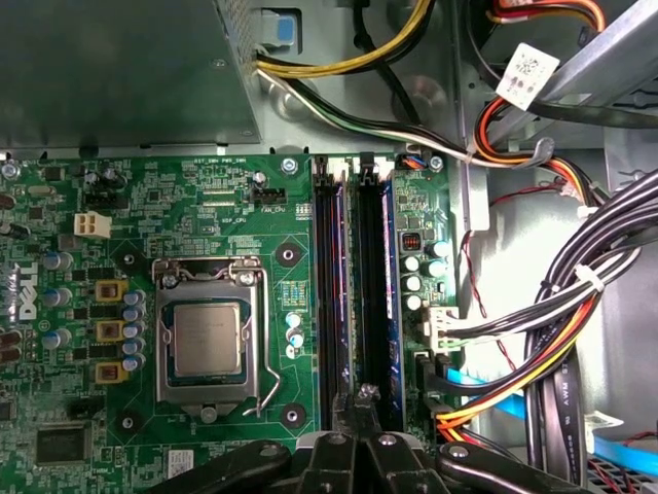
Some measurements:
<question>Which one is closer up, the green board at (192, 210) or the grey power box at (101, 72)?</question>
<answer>the grey power box</answer>
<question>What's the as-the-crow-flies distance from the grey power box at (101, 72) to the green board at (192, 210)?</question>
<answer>7 centimeters</answer>
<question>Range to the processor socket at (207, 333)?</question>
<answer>19 centimeters</answer>
